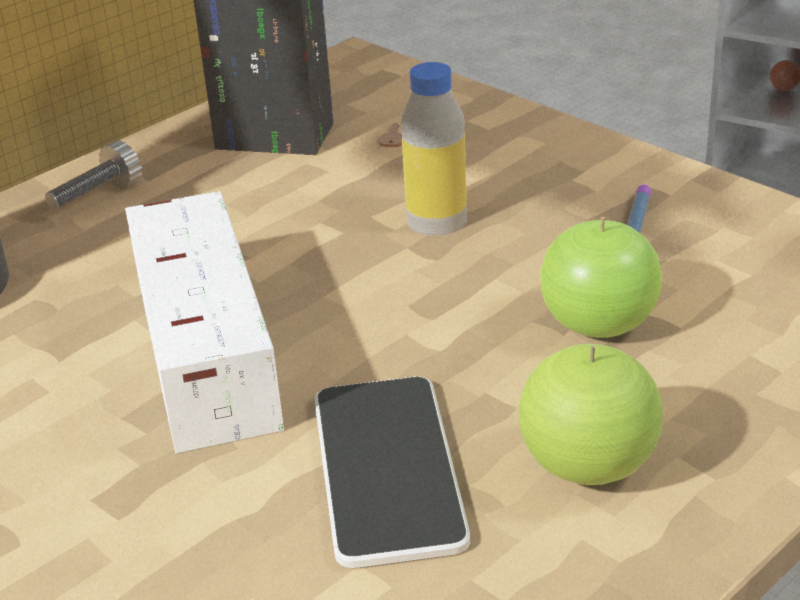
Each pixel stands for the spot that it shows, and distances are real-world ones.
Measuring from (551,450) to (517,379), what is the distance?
0.124 metres

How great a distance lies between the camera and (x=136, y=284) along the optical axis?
3.282 feet

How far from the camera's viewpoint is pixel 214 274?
0.885 meters

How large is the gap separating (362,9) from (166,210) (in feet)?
7.431

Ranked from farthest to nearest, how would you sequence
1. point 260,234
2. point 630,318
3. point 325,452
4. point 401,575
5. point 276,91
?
point 276,91 > point 260,234 > point 630,318 > point 325,452 > point 401,575

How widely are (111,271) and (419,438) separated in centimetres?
31.5

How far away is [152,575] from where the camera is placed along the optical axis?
754mm

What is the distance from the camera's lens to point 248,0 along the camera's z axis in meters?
1.083

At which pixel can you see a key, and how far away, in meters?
(391, 137), 1.166 meters

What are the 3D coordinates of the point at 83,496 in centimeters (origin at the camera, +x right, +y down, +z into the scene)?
(-18.8, 11.7, 81.1)

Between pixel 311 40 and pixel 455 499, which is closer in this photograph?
pixel 455 499

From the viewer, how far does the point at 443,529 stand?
760mm

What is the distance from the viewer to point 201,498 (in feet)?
2.638

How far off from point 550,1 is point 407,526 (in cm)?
251.3

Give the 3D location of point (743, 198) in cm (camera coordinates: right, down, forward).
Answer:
(26.6, -7.9, 105.7)

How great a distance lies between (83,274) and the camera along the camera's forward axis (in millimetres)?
1015

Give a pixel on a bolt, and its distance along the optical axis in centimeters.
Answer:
[110, 170], 110.2 centimeters

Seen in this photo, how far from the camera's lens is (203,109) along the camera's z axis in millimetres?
1236

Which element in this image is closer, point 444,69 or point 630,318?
point 630,318
